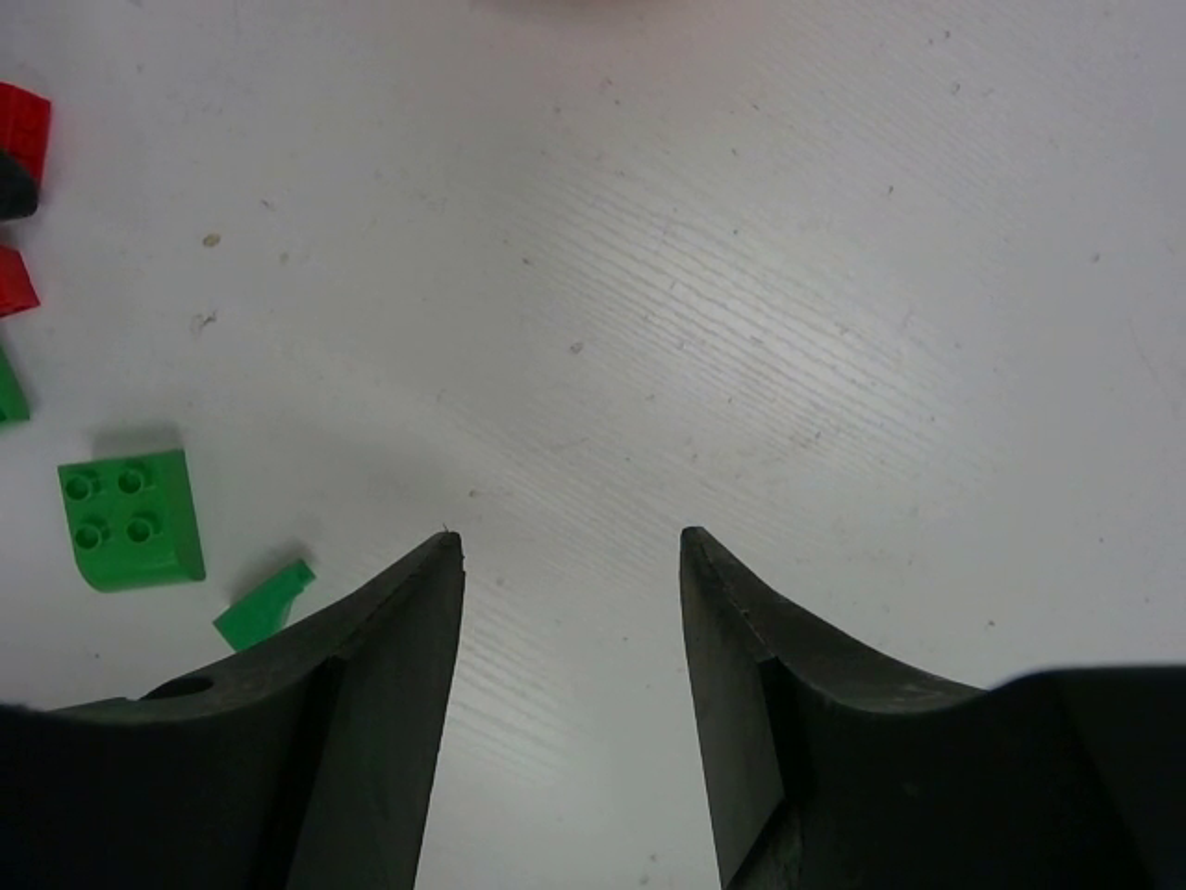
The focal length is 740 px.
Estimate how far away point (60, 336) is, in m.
0.246
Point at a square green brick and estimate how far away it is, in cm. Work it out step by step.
Pixel: (130, 505)
Edges: (121, 458), (142, 586)
Span in the image = √((142 - 121)² + (586 - 458)²) = 130 px
Real span ≈ 4.4 cm
Depth = focal length × real span / span in the image = 740 × 4.4 / 130 = 25.0 cm
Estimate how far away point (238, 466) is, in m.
0.257
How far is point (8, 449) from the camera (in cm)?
24.8
